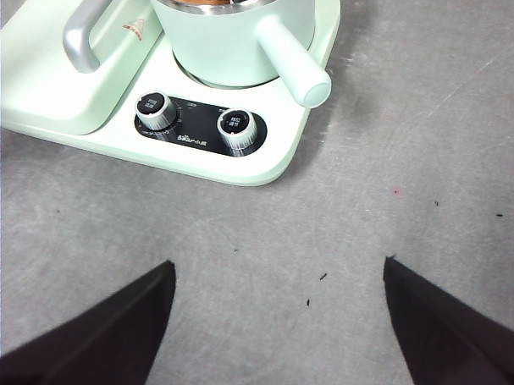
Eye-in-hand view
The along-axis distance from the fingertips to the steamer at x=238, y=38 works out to 23.5 centimeters.
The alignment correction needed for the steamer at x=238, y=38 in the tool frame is 3.3 centimeters left and 6.7 centimeters up.
